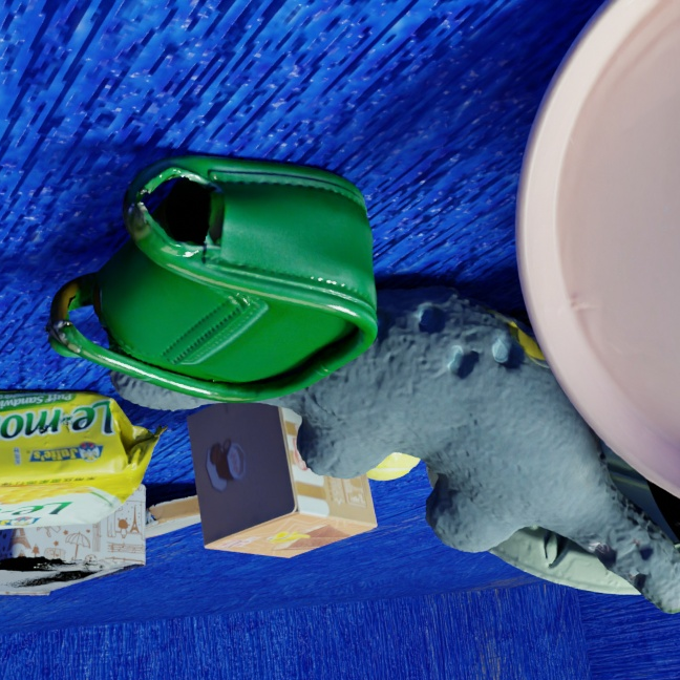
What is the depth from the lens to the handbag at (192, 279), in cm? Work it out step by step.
Edges: (51, 302), (376, 302)
Physical span parallel to the image plane ≈ 14.4 cm
Apparent span = 376 - 51 = 325 px
Focal length ≈ 960 px
Depth = focal length * physical span / apparent span = 960 * 14.4 / 325 = 42.5 cm
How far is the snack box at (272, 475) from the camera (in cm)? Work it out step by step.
Edges: (195, 481), (369, 481)
Physical span parallel to the image plane ≈ 11.8 cm
Apparent span = 369 - 195 = 174 px
Depth = focal length * physical span / apparent span = 960 * 11.8 / 174 = 65.1 cm
